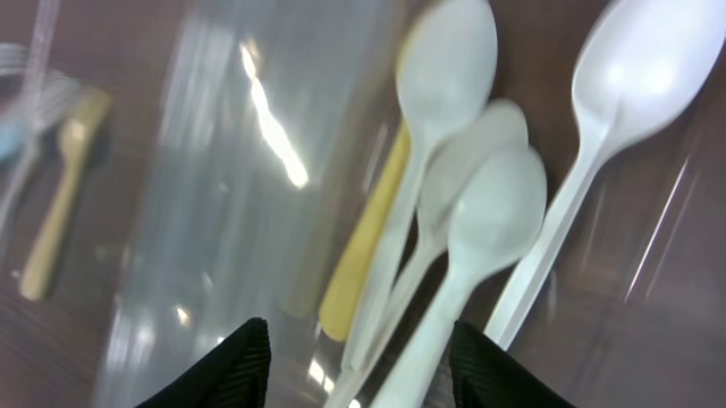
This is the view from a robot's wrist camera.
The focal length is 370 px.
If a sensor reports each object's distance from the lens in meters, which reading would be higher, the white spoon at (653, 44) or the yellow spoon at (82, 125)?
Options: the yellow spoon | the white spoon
the yellow spoon
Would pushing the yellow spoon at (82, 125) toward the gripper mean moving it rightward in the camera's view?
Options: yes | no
yes
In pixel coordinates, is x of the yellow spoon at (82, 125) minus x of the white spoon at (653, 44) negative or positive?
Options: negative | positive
negative
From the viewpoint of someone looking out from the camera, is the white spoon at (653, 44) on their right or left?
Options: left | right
right
